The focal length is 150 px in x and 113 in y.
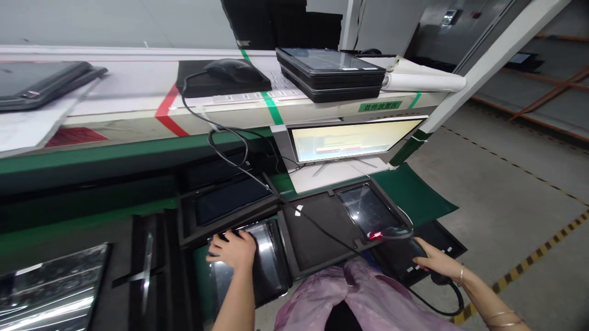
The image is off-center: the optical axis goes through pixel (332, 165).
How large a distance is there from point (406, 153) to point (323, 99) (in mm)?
512

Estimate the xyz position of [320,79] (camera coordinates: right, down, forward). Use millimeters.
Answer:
(-21, -191, 246)

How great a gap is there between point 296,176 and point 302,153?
18.0 centimetres

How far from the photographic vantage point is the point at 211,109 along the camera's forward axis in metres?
0.235

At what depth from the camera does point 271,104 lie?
26.4cm

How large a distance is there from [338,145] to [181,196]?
618 millimetres

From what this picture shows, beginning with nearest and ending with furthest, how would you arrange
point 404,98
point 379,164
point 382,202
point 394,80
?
1. point 394,80
2. point 404,98
3. point 382,202
4. point 379,164

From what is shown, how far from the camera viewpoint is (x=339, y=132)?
0.444 meters

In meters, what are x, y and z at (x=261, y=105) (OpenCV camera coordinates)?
(-0.126, -0.142, 0.259)

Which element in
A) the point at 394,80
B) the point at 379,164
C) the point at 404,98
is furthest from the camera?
the point at 379,164

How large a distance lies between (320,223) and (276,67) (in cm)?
68.3

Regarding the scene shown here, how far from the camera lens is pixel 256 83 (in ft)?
0.936

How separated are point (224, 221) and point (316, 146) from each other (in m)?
0.428

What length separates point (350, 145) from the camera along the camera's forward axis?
22.07 inches

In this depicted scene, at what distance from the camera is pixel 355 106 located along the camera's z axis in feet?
1.072

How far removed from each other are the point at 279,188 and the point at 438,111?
2.216 feet

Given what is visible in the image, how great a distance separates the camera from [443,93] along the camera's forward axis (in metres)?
0.408

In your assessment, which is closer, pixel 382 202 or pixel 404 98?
pixel 404 98

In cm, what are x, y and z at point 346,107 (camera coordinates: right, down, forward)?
(3.0, -16.7, 31.9)

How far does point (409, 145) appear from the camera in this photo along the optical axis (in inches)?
23.60

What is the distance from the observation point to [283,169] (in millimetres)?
678

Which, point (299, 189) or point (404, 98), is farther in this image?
point (299, 189)

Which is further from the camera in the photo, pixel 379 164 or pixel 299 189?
pixel 379 164
